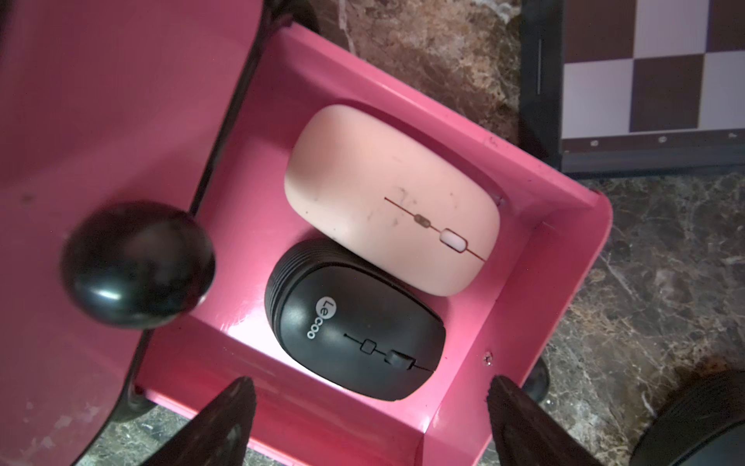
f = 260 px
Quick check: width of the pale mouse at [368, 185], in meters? I'd put it at 0.056 m.
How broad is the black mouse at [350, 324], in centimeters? Around 5.8 cm across.
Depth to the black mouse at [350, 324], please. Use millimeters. That's 128 mm.
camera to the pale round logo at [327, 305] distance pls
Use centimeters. About 12.7 cm from the camera.
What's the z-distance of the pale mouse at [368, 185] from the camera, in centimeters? It's 12.2 cm away.
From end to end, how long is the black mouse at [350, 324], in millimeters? 100 mm, roughly.
